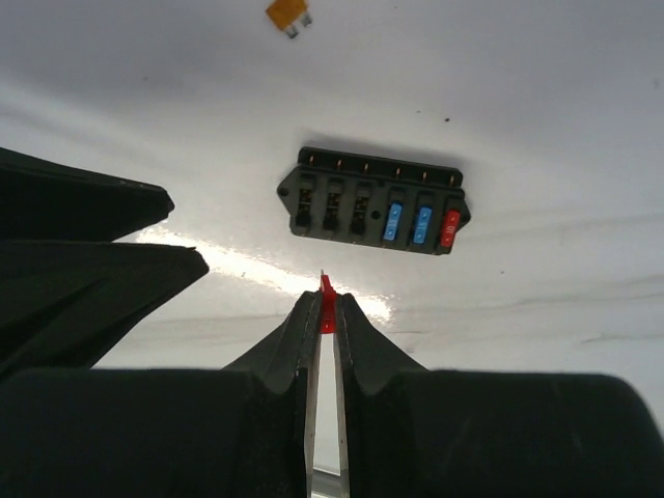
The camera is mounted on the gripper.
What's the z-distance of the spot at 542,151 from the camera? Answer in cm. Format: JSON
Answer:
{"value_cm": 22.8}
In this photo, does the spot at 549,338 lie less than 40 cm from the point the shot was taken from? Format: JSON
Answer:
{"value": true}
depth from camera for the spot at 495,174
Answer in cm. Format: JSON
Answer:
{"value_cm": 23.5}
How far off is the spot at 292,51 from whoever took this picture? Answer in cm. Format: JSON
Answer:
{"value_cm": 21.5}
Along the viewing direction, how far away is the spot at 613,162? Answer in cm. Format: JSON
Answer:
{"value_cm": 22.8}
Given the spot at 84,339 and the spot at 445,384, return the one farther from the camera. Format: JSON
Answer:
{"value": "spot at 84,339"}
